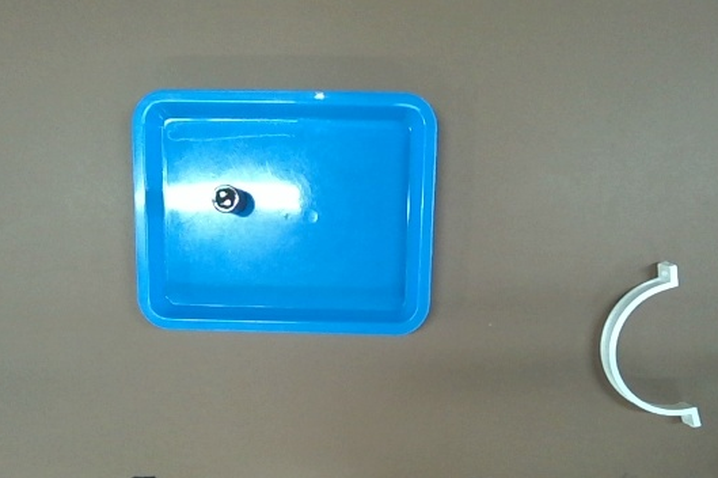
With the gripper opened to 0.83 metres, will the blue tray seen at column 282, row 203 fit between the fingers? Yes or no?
Yes.
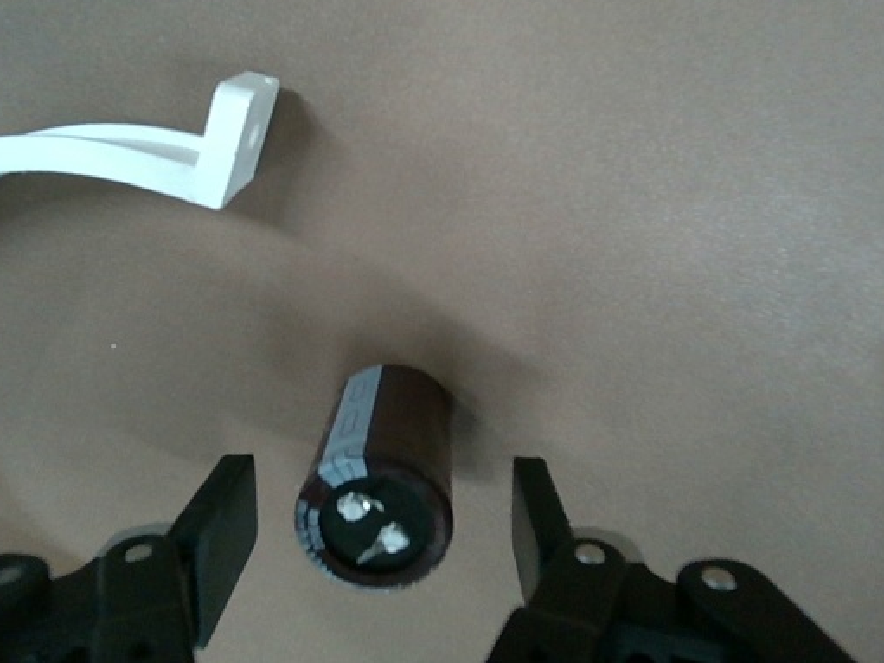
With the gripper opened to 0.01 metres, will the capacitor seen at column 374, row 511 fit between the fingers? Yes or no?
No.
